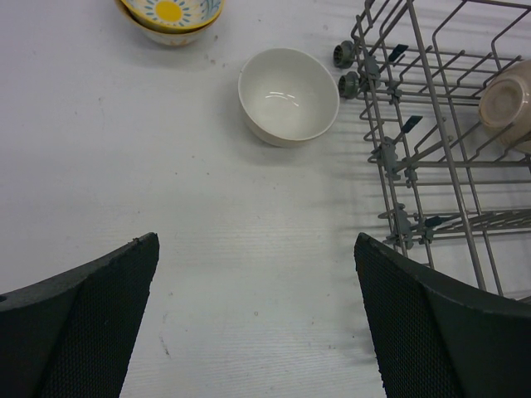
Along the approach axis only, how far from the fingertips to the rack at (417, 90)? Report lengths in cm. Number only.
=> 35.9
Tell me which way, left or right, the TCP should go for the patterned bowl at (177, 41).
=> left
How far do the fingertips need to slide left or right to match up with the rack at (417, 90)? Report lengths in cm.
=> right: 22.9
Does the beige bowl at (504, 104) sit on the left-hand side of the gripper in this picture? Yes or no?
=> No.
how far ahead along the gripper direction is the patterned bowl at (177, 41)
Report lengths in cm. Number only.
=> 30.3
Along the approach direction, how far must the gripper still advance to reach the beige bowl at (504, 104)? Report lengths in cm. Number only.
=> 26.1
